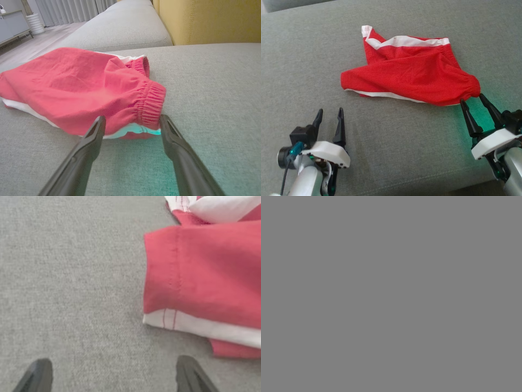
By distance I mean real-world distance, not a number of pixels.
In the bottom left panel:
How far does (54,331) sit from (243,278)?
0.095 meters

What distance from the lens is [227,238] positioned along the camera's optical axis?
15.9 centimetres

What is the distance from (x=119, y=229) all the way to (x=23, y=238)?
0.071m

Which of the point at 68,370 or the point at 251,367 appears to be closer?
the point at 68,370

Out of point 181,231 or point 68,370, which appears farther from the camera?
point 181,231

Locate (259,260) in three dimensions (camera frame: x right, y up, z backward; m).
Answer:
(0.060, 0.015, -0.155)

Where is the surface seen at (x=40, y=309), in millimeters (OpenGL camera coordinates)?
(-46, -8, -158)

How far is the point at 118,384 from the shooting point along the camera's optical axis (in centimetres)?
13.5

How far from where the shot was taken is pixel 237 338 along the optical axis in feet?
0.510

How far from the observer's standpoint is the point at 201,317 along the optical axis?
0.154 m

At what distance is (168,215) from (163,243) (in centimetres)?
13.2

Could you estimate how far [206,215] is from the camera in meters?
0.250

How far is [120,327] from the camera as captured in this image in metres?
0.161

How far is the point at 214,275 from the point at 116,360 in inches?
2.46

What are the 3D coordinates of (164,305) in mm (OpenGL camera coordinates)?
(16, -5, -153)

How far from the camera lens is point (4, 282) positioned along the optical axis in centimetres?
16.8

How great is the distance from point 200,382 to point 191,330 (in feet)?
0.219

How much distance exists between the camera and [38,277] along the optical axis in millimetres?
177

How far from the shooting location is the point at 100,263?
0.200 m

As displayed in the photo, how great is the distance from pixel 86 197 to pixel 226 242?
15.9 centimetres
